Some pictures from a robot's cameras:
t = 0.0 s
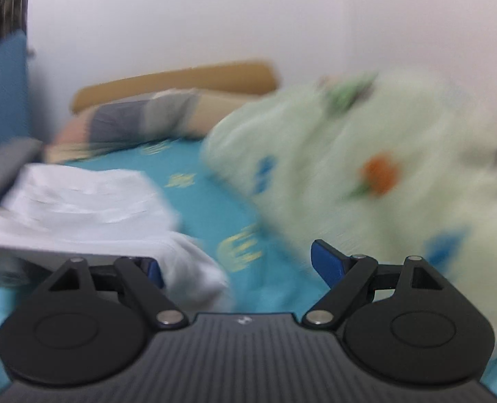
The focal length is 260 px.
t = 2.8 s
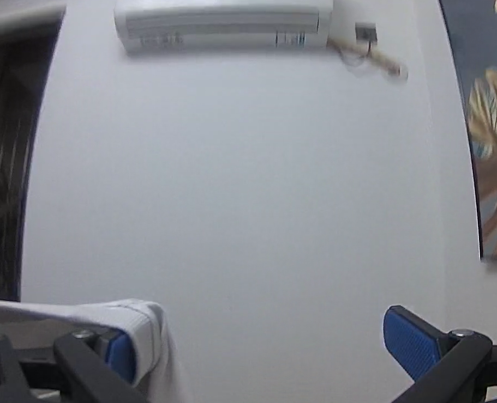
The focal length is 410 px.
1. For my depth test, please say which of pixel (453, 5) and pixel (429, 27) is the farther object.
Pixel (429, 27)
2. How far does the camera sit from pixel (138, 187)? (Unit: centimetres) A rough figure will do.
Approx. 138 cm
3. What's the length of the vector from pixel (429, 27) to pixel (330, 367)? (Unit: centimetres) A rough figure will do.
Approx. 128 cm
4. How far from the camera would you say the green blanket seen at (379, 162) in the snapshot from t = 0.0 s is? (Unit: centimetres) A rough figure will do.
Approx. 23 cm
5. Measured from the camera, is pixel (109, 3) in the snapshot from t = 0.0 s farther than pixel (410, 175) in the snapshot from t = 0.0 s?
Yes
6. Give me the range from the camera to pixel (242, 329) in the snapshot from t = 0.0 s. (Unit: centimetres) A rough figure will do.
Approx. 5 cm
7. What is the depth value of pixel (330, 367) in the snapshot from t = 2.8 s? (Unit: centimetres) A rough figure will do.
Approx. 121 cm
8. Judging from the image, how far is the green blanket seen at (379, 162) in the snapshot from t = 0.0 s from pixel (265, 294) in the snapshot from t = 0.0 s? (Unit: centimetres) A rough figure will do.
Approx. 18 cm
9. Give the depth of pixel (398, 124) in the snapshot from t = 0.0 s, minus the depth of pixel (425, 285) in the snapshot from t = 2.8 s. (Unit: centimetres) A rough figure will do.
-103 cm
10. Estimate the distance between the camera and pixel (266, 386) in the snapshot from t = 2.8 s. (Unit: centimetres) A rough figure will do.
Approx. 121 cm
